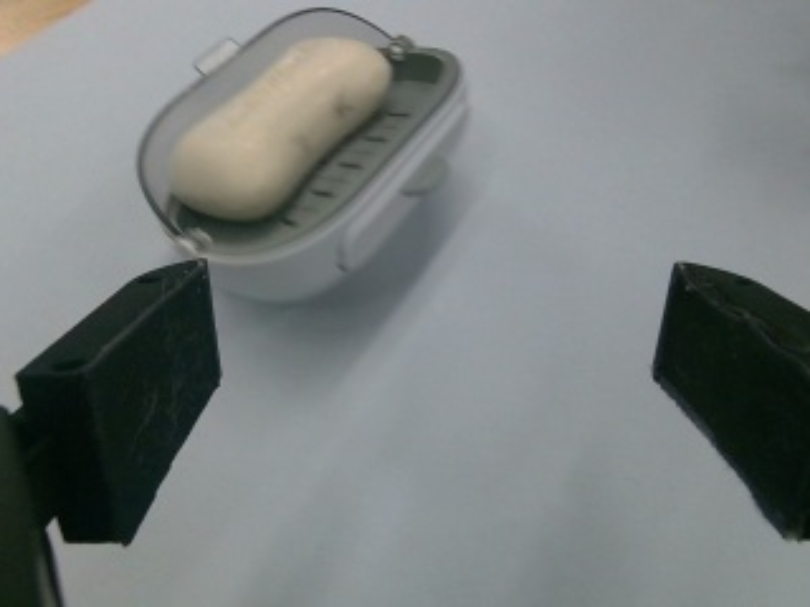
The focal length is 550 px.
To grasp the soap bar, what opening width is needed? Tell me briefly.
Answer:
About 3.4 centimeters, judging by the image.
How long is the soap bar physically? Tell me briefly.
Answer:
8.5 centimeters, roughly.
